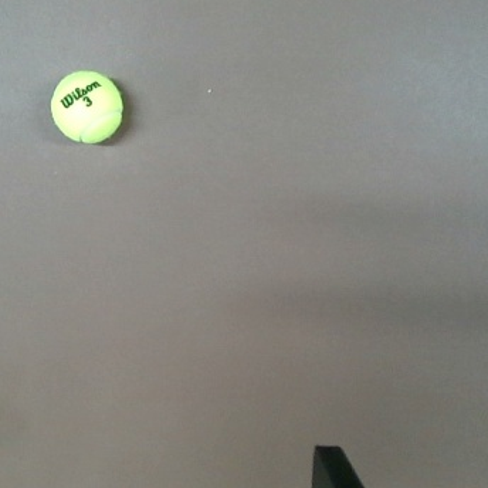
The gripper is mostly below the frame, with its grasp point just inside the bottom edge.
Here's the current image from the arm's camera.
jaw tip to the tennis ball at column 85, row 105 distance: 42.0 cm
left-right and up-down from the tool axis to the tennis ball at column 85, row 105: 8.4 cm left, 18.4 cm up
